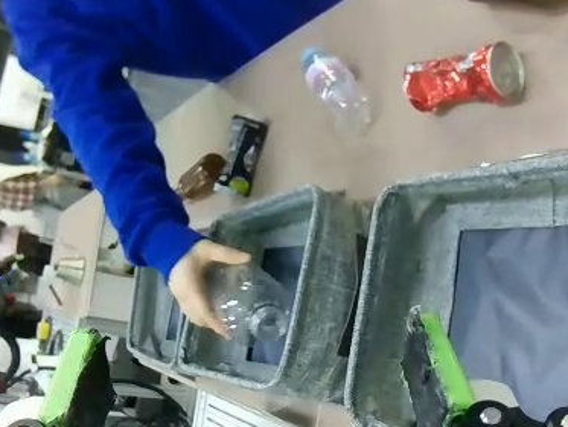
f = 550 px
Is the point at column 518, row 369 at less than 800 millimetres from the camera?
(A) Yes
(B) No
(A)
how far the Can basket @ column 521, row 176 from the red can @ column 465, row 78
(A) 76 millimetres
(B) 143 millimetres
(B)
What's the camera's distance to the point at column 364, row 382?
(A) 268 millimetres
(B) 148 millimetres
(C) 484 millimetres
(C)
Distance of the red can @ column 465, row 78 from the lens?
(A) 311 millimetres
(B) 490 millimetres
(B)
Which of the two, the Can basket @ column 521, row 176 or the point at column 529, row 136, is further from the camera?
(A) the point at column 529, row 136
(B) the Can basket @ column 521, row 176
(A)
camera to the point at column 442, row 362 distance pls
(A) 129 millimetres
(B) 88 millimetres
(A)
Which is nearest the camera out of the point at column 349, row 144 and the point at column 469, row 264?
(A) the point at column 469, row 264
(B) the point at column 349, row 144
(A)
